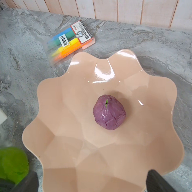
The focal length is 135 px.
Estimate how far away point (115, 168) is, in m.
0.217
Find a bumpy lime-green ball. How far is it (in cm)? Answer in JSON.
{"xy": [5, 164], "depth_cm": 23.1}
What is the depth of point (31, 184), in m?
0.082
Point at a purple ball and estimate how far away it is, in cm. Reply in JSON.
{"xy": [108, 114], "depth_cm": 22.2}
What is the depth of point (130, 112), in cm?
25.7
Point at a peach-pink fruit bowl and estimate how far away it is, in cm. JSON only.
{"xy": [96, 160], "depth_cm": 23.6}
